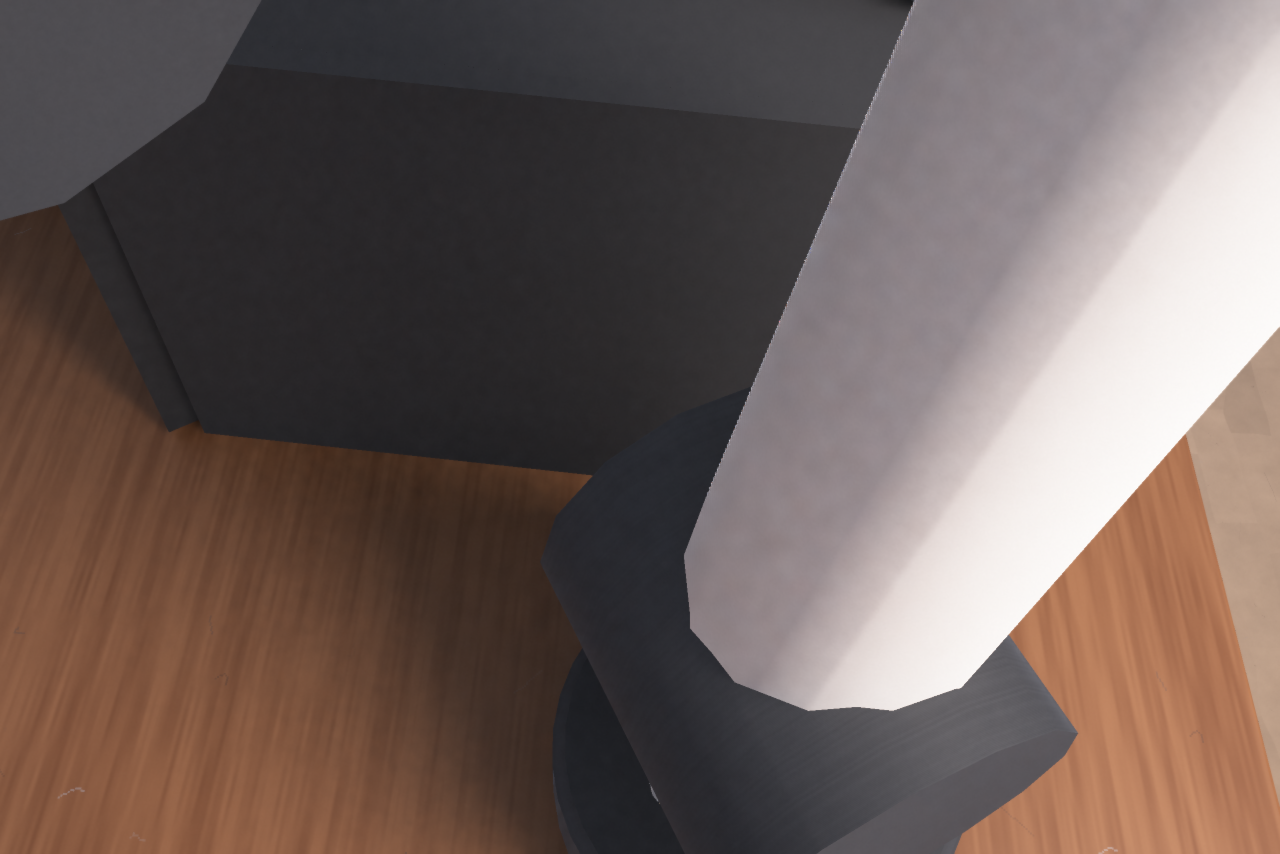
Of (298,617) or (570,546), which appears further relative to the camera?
(298,617)

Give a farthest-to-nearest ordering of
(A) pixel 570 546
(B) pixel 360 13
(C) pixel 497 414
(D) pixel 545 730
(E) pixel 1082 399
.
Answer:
1. (C) pixel 497 414
2. (D) pixel 545 730
3. (B) pixel 360 13
4. (A) pixel 570 546
5. (E) pixel 1082 399

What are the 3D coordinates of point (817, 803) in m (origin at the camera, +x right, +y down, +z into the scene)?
(0.038, 0.081, 0.264)

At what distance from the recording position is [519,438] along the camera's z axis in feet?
1.506

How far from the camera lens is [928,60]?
0.177m

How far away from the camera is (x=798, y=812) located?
26.5 centimetres

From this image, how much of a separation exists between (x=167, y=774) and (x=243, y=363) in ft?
0.466

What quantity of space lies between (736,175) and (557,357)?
0.105 metres

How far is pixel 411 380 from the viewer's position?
1.429 feet

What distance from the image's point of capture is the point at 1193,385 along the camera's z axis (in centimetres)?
18.9

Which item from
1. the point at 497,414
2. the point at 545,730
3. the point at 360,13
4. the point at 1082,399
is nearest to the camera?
the point at 1082,399

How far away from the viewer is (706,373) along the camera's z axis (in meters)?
0.415

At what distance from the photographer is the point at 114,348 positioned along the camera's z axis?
0.500 metres

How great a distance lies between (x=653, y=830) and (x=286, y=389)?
20.7cm

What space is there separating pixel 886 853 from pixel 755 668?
7.3 cm

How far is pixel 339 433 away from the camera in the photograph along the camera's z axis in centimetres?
46.9

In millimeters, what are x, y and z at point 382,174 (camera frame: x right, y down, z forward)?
(-74, -73, 353)

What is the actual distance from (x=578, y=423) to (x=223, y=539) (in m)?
0.139

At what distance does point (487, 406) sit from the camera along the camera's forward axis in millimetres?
444

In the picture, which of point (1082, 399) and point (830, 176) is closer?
point (1082, 399)

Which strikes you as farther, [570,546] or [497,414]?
[497,414]

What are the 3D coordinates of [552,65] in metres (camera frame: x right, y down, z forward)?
(-0.024, -0.098, 0.331)

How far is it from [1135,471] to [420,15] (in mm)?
232
